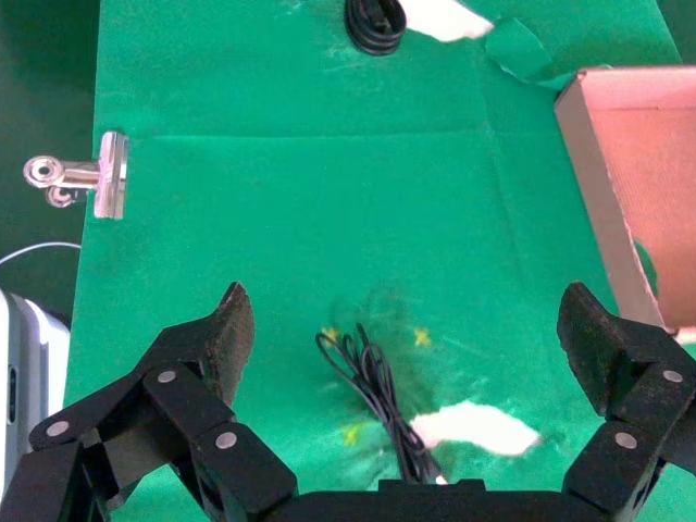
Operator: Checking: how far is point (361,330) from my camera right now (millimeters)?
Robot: 344mm
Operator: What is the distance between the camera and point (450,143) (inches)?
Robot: 16.7in
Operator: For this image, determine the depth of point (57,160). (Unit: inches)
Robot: 13.7in
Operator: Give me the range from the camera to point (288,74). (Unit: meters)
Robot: 0.426m
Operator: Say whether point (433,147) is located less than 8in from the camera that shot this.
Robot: Nope
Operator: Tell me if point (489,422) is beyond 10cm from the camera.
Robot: Yep
